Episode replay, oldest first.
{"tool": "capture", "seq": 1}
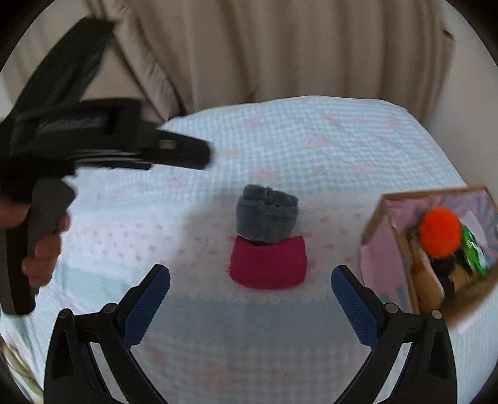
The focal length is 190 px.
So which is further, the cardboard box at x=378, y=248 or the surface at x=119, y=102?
the cardboard box at x=378, y=248

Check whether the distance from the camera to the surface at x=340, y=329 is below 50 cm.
yes

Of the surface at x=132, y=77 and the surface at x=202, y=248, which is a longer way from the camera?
the surface at x=132, y=77

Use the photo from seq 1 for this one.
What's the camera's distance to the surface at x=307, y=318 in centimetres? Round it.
roughly 22 cm

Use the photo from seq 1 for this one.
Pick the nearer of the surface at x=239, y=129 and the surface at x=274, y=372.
the surface at x=274, y=372

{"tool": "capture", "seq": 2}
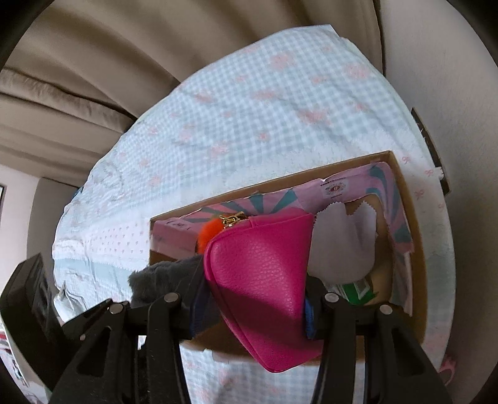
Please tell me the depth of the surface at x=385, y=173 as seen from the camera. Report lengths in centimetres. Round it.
roughly 14 cm

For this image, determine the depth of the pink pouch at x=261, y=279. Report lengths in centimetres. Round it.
roughly 8 cm

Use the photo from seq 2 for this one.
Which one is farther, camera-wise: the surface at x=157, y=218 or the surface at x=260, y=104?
the surface at x=260, y=104

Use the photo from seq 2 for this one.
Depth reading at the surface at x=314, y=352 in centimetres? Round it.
roughly 8 cm

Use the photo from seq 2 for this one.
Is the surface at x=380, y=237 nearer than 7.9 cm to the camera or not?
no

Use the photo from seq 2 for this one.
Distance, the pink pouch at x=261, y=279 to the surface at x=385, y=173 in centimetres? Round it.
roughly 15 cm

